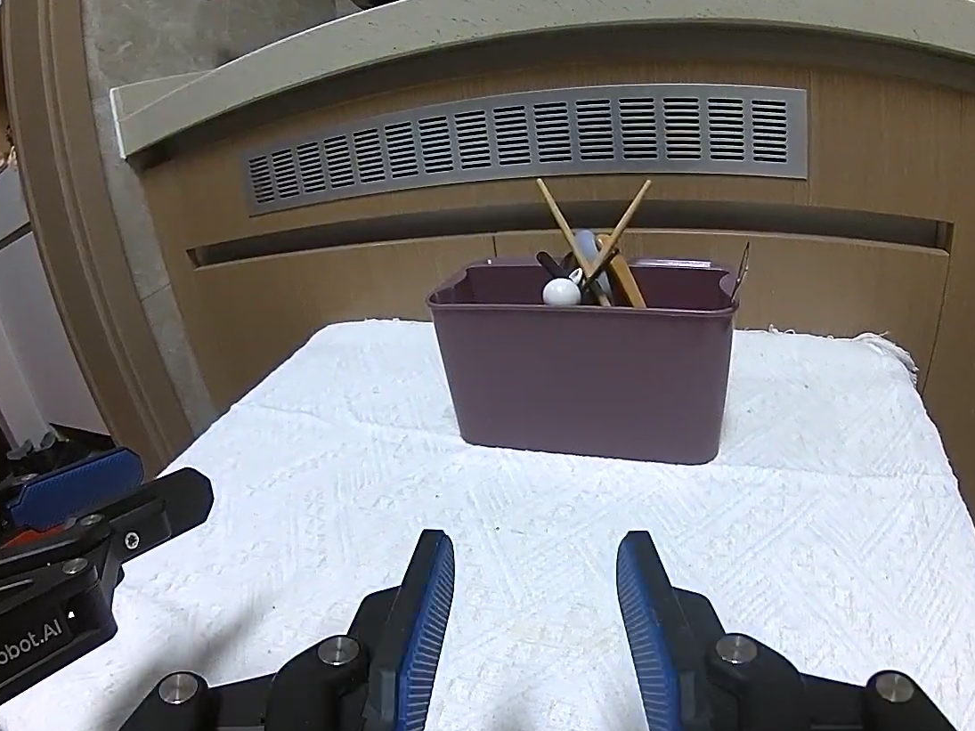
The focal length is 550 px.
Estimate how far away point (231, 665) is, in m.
0.233
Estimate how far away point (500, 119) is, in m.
0.447
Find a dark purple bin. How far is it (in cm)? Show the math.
Pixel: (581, 381)
Endpoints: (438, 341), (728, 367)
Apparent size = sqrt((728 - 438)^2 + (367 - 341)^2) = 291 px
Real size: about 17.9 cm
Depth = focal length * real size / apparent size = 550 * 17.9 / 291 = 33.8 cm
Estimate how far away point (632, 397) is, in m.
0.325
